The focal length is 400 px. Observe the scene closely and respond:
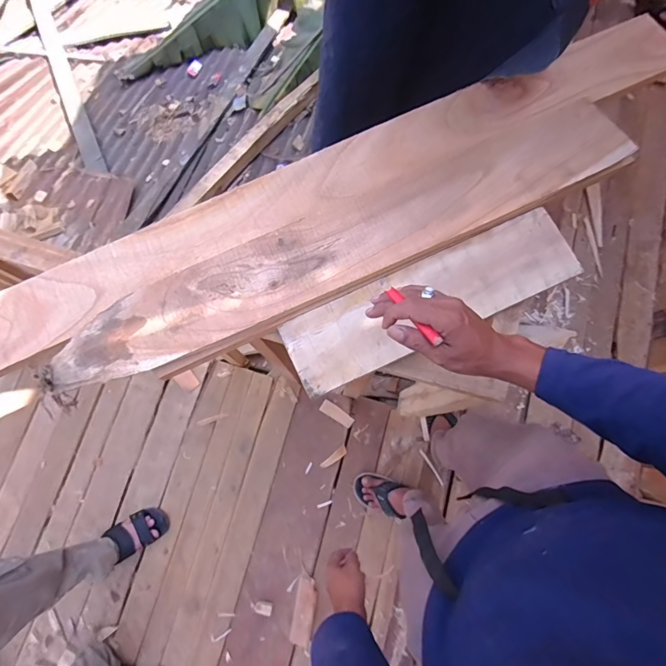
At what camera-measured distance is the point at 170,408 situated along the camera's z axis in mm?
1345

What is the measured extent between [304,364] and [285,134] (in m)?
2.03

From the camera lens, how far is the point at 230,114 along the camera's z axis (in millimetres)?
2312

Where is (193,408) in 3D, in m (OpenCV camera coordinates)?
(-0.471, 0.255, 1.354)

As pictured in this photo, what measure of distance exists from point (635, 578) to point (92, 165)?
8.843 feet

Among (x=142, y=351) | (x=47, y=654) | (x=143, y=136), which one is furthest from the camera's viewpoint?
(x=143, y=136)

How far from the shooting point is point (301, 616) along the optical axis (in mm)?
1203

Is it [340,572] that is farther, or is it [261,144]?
[261,144]

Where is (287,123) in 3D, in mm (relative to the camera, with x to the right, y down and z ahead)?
(-257, -1177, 2257)

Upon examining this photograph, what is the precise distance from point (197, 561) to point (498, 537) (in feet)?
3.83

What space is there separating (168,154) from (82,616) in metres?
2.10

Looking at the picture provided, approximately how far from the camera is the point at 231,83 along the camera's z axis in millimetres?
2416

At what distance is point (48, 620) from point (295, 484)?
2.800ft

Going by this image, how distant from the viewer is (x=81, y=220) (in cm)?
200.8

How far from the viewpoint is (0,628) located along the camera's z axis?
764 mm

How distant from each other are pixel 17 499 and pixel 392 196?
58.93 inches

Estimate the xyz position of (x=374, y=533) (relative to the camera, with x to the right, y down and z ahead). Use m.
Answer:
(0.130, 0.631, 1.267)

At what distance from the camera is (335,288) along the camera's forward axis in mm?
582

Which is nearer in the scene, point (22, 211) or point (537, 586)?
point (537, 586)

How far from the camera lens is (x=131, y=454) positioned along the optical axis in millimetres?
1340

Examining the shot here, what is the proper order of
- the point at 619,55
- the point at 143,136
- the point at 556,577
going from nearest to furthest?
the point at 556,577 → the point at 619,55 → the point at 143,136

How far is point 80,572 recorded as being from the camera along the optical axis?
100.0cm

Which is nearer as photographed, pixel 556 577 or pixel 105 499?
pixel 556 577
